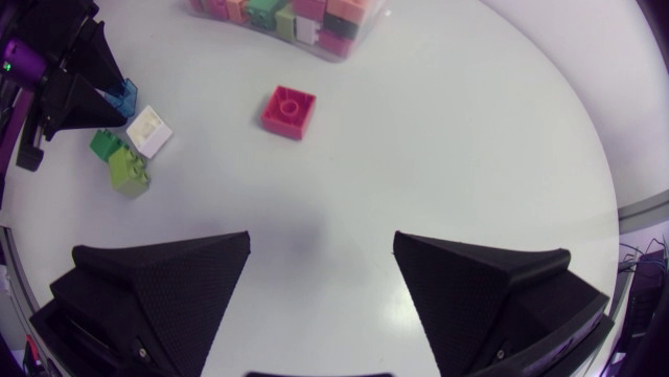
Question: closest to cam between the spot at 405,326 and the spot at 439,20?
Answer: the spot at 405,326

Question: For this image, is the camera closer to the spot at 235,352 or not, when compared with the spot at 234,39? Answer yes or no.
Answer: yes

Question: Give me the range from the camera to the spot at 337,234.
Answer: 7 in

